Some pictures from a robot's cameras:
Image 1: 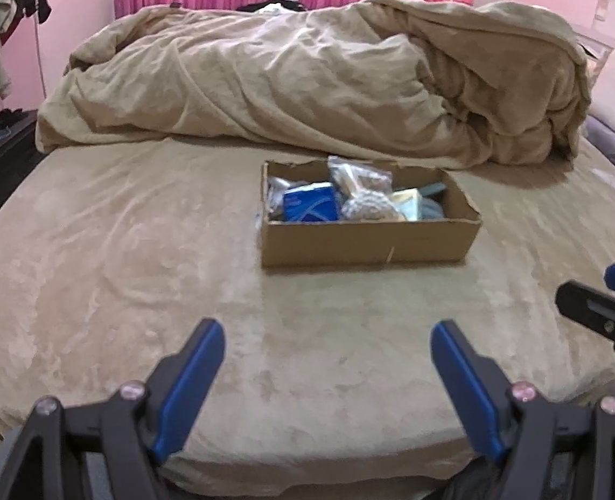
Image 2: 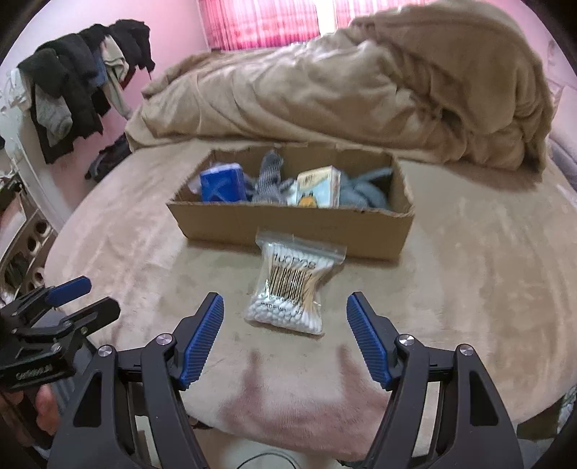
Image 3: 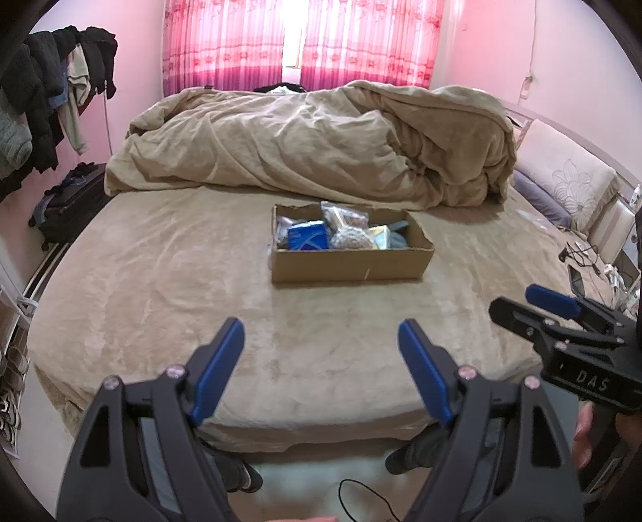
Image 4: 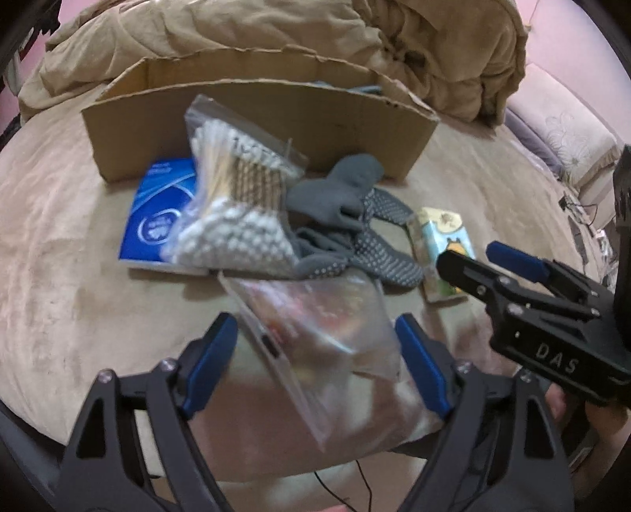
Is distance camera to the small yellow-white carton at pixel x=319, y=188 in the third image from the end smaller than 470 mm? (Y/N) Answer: Y
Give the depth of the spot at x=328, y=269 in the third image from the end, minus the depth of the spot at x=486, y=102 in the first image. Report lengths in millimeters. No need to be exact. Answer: -322
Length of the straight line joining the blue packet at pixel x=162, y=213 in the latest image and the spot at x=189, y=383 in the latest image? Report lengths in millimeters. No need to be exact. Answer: 88
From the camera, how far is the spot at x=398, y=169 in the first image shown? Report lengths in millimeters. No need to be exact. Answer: 428
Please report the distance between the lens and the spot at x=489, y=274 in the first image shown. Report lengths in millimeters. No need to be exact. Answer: 386
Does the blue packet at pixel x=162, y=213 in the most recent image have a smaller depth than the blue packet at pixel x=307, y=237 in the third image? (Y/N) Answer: Y
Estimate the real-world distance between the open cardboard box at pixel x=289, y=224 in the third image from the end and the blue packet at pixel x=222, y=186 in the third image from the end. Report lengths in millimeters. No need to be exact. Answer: 86
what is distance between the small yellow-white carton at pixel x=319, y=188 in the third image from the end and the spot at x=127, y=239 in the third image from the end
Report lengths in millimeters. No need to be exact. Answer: 305
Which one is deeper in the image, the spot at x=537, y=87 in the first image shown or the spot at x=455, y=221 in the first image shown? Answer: spot at x=537, y=87 in the first image shown
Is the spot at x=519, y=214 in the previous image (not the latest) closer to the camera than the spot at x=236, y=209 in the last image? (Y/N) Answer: N
